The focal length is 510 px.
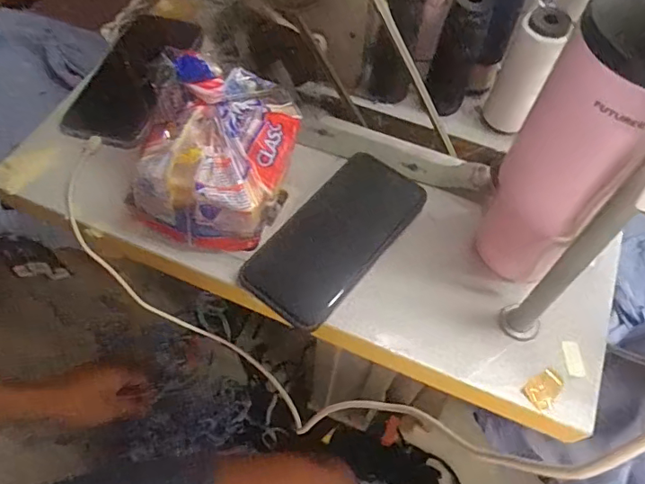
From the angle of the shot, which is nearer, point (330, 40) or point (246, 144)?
point (246, 144)

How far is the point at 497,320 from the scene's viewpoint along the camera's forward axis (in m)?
0.402

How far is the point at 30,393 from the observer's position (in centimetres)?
58.1

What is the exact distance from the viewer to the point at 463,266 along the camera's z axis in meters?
0.430

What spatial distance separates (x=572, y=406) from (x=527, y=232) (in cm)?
12.9

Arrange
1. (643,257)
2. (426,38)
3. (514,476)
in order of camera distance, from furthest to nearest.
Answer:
(514,476), (643,257), (426,38)

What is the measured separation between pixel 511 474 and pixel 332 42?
90.2cm

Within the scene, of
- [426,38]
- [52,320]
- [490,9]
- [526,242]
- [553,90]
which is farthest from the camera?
[52,320]

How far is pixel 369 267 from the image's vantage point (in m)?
0.420

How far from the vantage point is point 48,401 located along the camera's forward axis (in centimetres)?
58.8

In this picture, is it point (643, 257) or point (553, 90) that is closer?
point (553, 90)

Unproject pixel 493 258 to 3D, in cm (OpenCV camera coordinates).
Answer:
(13.8, 1.3, 41.2)

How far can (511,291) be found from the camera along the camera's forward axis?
1.358 feet

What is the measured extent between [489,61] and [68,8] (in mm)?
982

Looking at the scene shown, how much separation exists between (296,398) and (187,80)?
2.582 feet

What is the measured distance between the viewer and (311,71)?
0.500m

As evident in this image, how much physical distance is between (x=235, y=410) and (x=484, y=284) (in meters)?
0.771

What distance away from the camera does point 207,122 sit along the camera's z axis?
373 millimetres

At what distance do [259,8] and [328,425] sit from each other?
2.597 feet

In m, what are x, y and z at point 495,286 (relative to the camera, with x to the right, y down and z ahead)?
(0.142, 0.036, 0.417)

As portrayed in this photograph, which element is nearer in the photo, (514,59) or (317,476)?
(514,59)

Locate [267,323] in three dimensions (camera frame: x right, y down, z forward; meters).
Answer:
(-0.111, 0.164, 1.024)

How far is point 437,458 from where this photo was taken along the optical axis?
1029 millimetres
